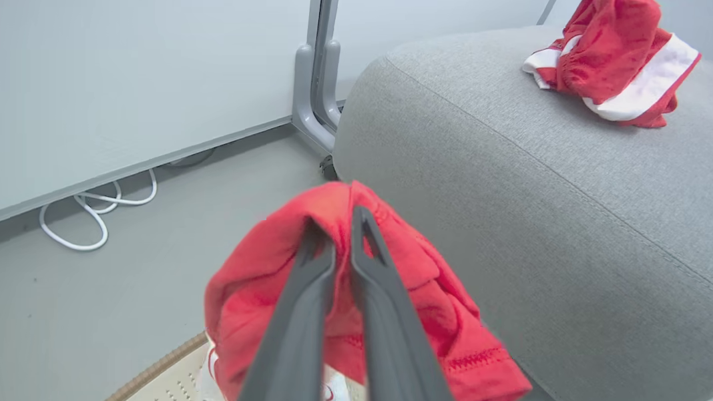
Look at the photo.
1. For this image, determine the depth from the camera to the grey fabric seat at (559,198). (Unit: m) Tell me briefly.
Roughly 0.326 meters.
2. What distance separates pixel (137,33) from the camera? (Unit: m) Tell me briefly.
The depth is 0.447 meters.
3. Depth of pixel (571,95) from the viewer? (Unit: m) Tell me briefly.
It's 0.392 meters away.
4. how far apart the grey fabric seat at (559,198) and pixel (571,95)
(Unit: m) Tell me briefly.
Roughly 0.155 meters.
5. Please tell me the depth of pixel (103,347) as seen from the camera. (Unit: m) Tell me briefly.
Approximately 0.438 meters.
